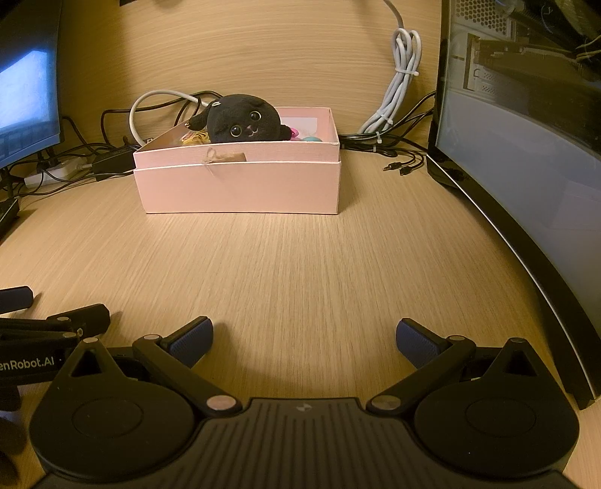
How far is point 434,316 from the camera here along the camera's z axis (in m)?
0.162

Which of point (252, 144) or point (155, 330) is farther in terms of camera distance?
point (252, 144)

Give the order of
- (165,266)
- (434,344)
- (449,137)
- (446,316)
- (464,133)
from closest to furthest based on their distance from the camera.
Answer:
1. (434,344)
2. (446,316)
3. (165,266)
4. (464,133)
5. (449,137)

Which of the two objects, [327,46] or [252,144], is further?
[327,46]

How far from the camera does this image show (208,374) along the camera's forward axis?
0.131m

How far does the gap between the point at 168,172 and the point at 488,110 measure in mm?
312

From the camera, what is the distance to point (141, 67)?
1.073ft

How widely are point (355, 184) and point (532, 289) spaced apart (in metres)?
0.217

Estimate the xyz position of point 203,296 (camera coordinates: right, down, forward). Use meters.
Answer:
(-0.067, 0.029, 0.174)

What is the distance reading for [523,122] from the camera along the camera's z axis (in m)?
0.161

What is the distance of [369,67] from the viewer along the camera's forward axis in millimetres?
342

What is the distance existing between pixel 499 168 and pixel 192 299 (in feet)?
0.895

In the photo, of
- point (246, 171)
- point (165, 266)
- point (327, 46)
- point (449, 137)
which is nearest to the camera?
point (165, 266)

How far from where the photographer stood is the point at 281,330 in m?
0.156

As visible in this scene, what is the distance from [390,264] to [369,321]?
5.7 cm

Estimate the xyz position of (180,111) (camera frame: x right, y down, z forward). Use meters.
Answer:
(-0.203, -0.227, 0.382)

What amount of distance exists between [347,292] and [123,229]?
0.725 feet

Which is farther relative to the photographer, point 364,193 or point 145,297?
point 364,193

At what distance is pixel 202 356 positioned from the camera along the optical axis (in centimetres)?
12.6

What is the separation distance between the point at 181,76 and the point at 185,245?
313mm

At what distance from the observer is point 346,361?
14.0 centimetres

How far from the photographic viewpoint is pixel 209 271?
19.3cm

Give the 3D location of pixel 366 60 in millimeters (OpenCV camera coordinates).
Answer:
(90, -279, 335)
